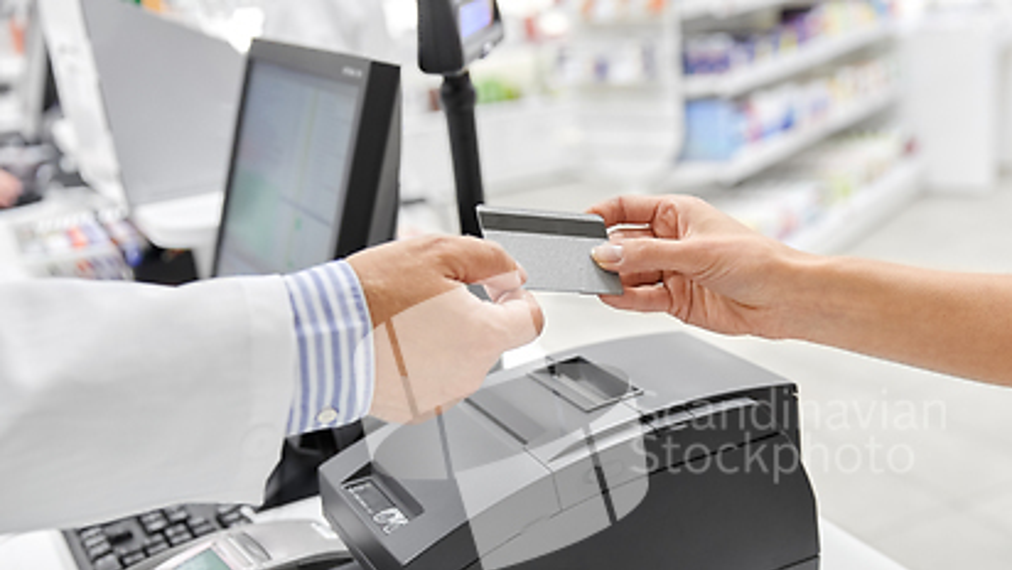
**Question:** Do you think the black keyboard at (146, 536) or the receipt printer at (571, 531) is closer to the camera?
**Answer:** receipt printer

**Question:** Please report the distance between the lens and the computer monitor at (310, 187). Report lengths in centimeters. Just the number.
**Answer:** 110.3

